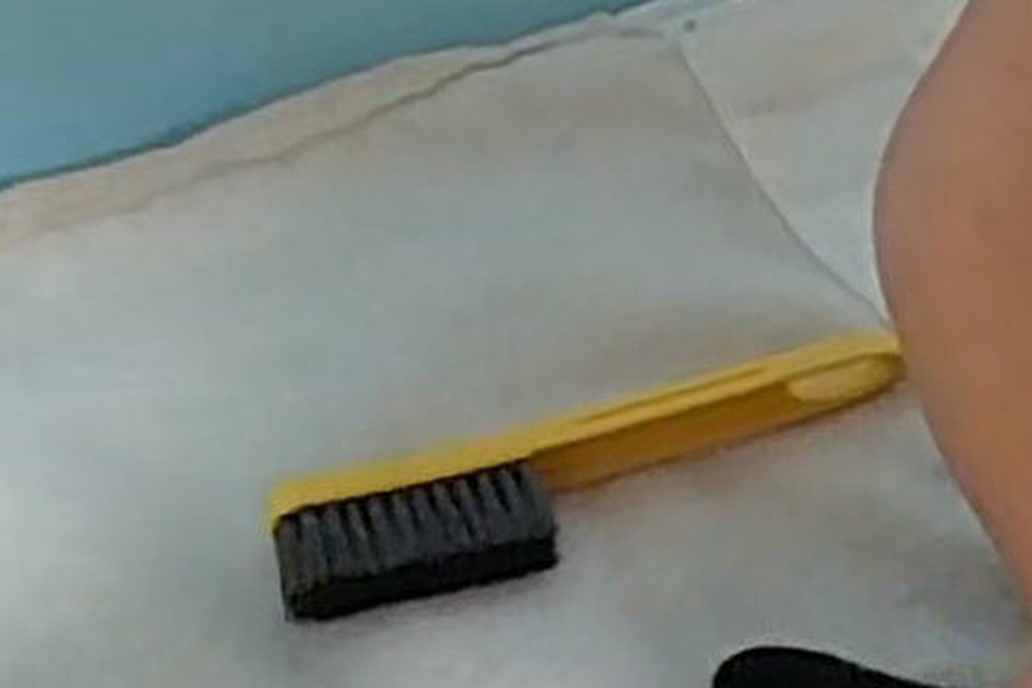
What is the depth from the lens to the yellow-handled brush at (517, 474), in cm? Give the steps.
Opposite edges: (271, 543), (900, 378)
True size parallel to the image plane ≈ 15.9 cm
Size in pixels = √((900 - 271)² + (543 - 378)²) = 650 px
Focal length ≈ 1680 px
Distance from the camera = focal length × true size / size in pixels = 1680 × 15.9 / 650 = 41.1 cm
